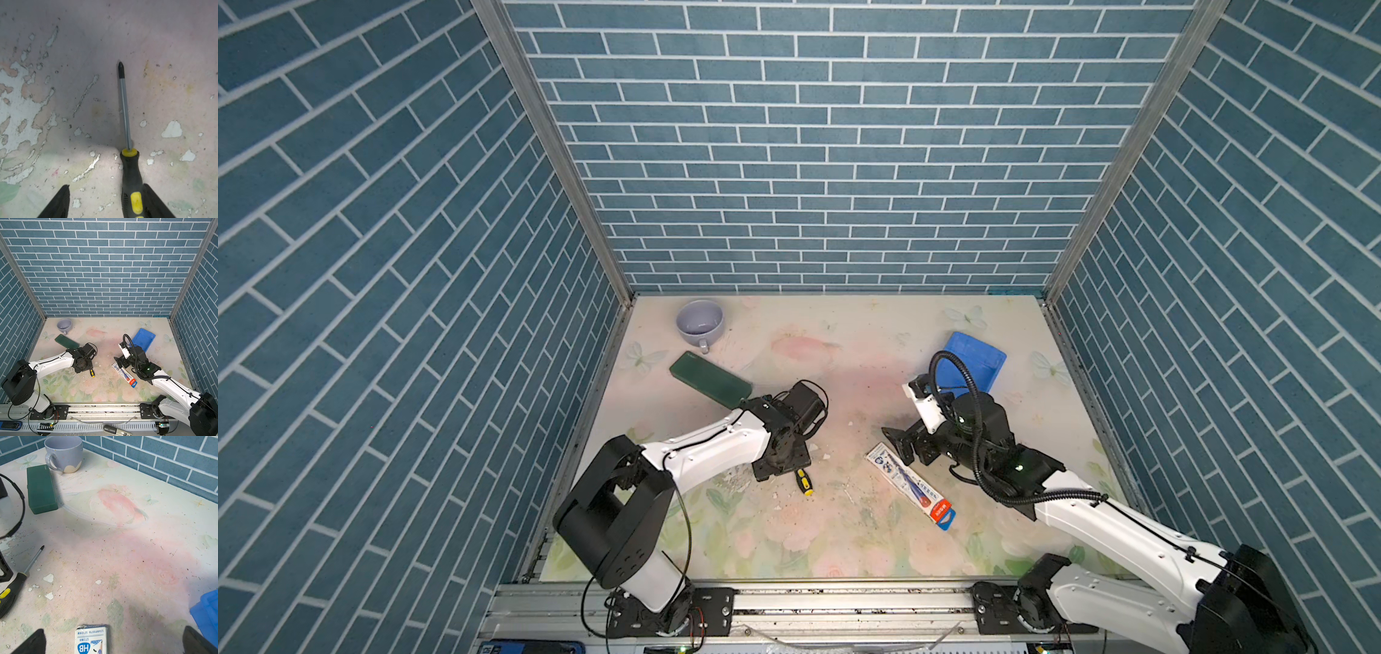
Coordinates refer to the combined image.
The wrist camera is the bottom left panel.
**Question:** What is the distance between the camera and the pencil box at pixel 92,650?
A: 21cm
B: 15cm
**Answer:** A

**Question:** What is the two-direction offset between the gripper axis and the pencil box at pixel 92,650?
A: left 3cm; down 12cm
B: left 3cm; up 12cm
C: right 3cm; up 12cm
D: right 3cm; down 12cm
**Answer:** A

